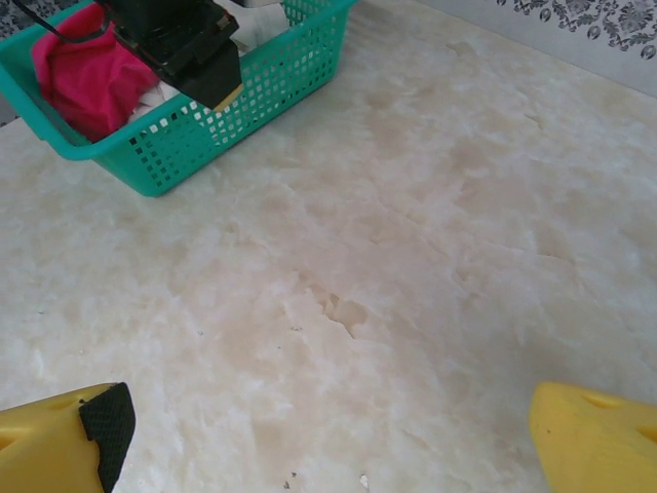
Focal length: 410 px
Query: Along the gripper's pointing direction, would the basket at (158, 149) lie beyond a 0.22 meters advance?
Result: Yes.
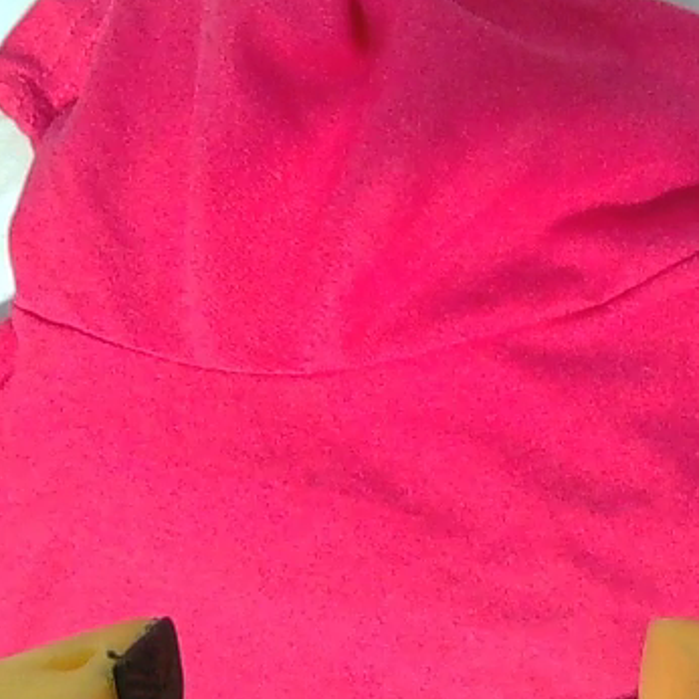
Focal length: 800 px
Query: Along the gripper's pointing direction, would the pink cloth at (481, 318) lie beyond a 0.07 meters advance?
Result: Yes.
